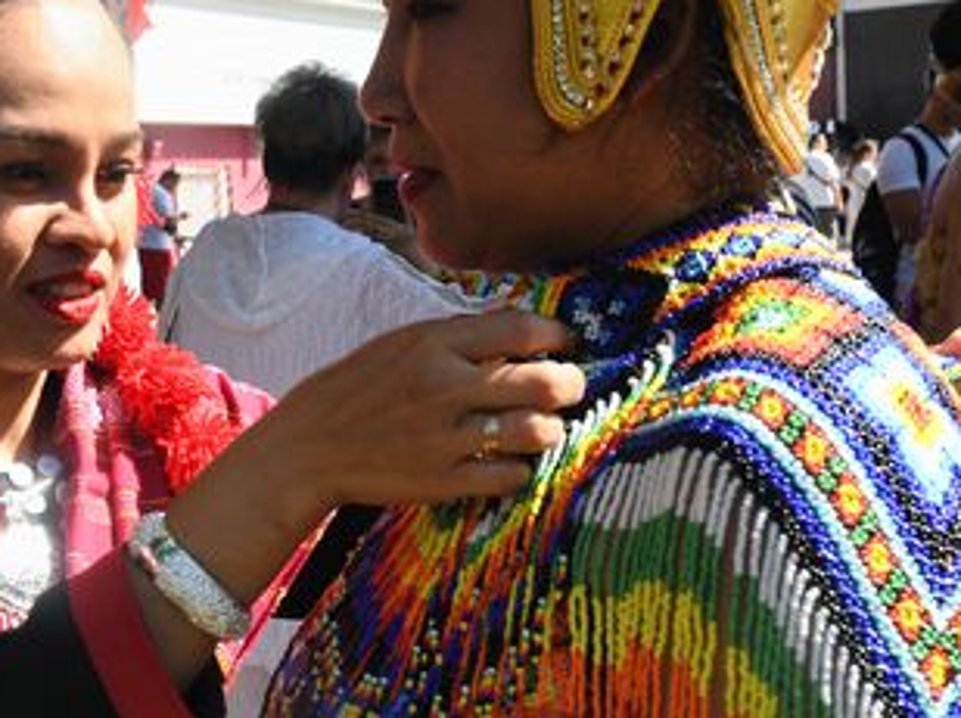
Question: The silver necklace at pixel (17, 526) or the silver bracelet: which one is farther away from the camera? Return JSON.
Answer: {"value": "silver necklace"}

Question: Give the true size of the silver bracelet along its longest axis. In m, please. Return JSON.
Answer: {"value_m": 0.058}

